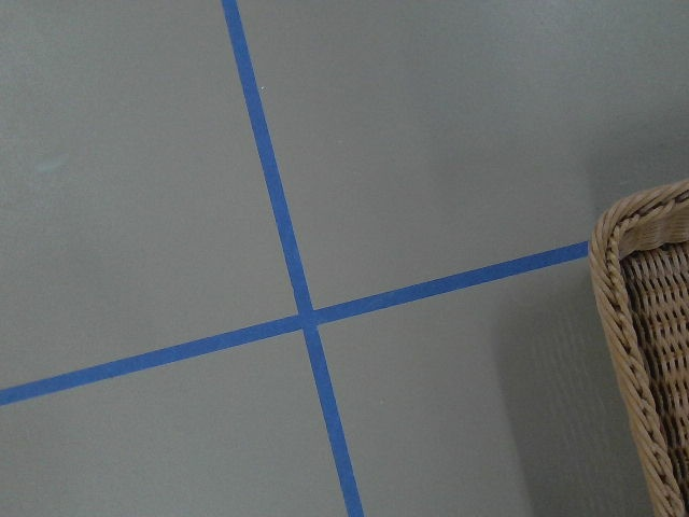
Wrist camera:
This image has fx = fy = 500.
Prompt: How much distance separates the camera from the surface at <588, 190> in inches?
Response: 13.5

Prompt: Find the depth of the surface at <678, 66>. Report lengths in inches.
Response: 13.6

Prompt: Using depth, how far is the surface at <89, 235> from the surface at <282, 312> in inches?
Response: 5.6

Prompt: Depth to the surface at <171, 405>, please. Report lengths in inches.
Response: 13.2

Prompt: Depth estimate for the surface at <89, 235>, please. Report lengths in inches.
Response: 13.4

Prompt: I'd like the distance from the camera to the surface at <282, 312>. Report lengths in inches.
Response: 13.3

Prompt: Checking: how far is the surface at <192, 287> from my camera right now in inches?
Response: 13.4

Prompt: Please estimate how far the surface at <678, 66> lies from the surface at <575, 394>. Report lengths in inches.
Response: 9.4

